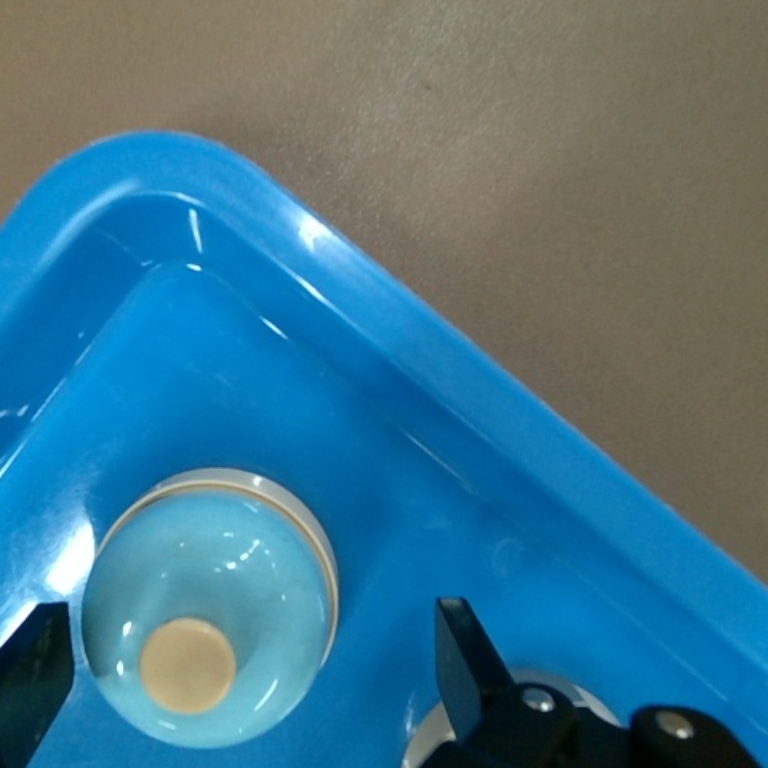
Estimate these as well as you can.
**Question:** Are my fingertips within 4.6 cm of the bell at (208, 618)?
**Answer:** yes

